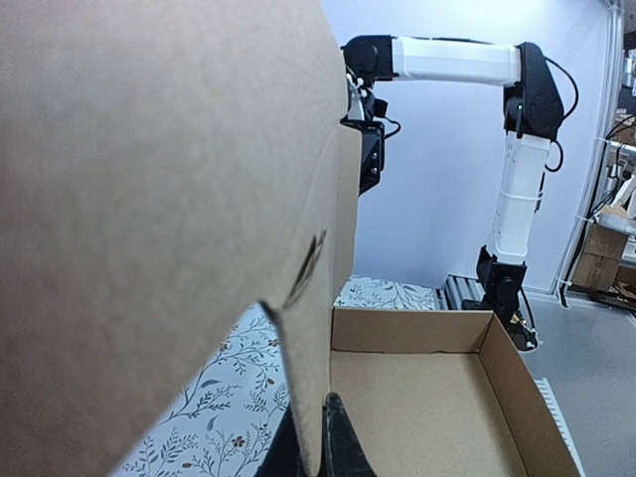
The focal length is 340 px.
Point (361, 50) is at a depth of 39.0 cm.
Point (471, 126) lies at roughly 61.9 cm from the camera.
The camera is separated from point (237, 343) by 46.5 cm.
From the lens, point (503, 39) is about 53.4 cm away.
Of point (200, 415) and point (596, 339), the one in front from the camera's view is point (200, 415).
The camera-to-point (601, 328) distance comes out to 53.7 cm.
